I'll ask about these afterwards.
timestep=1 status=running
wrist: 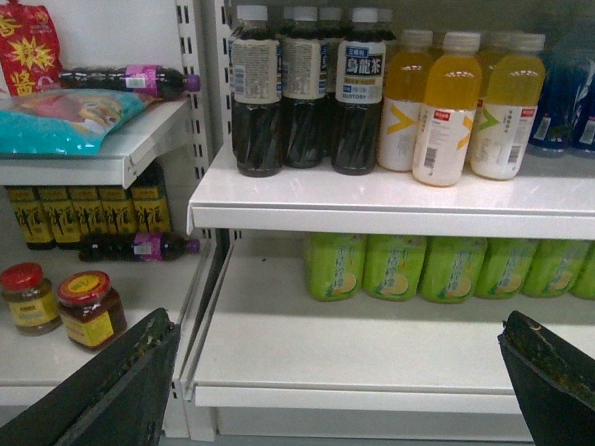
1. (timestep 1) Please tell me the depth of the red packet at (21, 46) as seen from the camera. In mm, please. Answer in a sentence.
The distance from the camera to the red packet at (21, 46) is 672 millimetres.
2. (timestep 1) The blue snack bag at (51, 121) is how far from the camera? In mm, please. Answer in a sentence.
In camera coordinates, the blue snack bag at (51, 121) has a depth of 450 millimetres.
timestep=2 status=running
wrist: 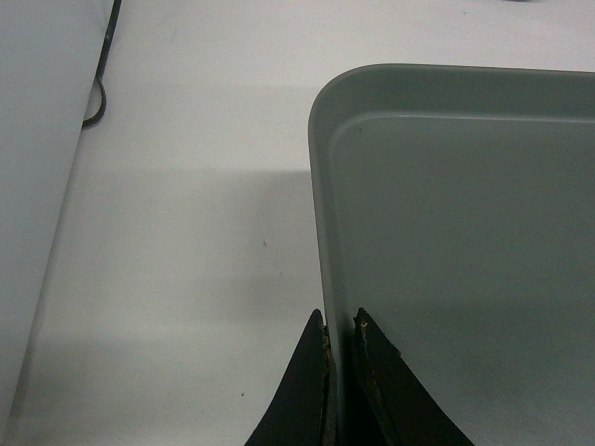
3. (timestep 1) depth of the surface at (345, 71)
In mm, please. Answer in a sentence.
Along the camera's viewing axis, the surface at (345, 71) is 511 millimetres out.
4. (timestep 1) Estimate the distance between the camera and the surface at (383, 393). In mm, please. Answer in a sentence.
The estimated depth of the surface at (383, 393) from the camera is 571 millimetres.
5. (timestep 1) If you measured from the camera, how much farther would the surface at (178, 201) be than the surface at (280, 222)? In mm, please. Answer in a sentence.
Seen from the camera, the surface at (178, 201) lies further off than the surface at (280, 222) by about 391 millimetres.
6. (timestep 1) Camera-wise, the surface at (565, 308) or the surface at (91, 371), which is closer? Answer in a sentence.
When the surface at (565, 308) and the surface at (91, 371) are compared by distance to the camera, the closer is the surface at (91, 371).
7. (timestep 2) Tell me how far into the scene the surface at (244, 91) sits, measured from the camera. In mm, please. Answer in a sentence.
The depth of the surface at (244, 91) is 272 millimetres.
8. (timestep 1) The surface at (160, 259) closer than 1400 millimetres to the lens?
Yes.
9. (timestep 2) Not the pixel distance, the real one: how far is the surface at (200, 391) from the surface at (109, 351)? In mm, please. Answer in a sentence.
The direct distance between the surface at (200, 391) and the surface at (109, 351) works out to 41 millimetres.
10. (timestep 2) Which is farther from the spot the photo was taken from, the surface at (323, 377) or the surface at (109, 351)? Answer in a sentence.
Checking the surface at (323, 377) against the surface at (109, 351), the farther from the camera turns out to be the surface at (109, 351).
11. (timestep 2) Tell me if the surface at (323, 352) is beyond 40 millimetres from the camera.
Yes.
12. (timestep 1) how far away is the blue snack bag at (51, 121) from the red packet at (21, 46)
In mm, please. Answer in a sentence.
The vector from the red packet at (21, 46) to the blue snack bag at (51, 121) has a length of 336 millimetres.
